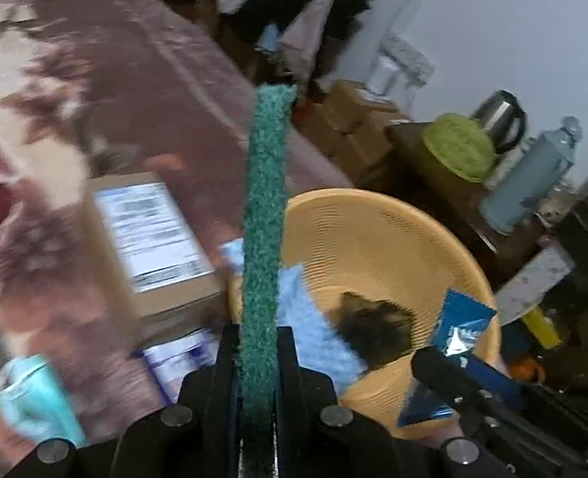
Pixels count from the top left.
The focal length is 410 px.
Which is the more distant of the surface at (300, 116) and the surface at (379, 135)? Reply in plain English.
The surface at (300, 116) is the farther one.

Work out how far the surface at (297, 73) is from the camera's viewpoint. Reply in plain English.
I'd say 1.51 meters.

Measure how far the surface at (386, 33) and the surface at (297, 73) are from each other. Reply in plain English.
Straight line: 0.44 meters.

Which lies at a shorter distance from the camera: the surface at (386, 33) or the surface at (444, 254)? Reply in plain English.
The nearer one is the surface at (444, 254).

Measured from the camera, is the surface at (351, 428) farther than the surface at (135, 127)? (yes/no)
No.

Estimate the true distance between the surface at (351, 428) and the surface at (135, 127). Reply in plain English.
Approximately 0.56 meters.

Now find how far the surface at (444, 254) is from the surface at (300, 116). Reply in plain English.
It comes to 1.37 meters.

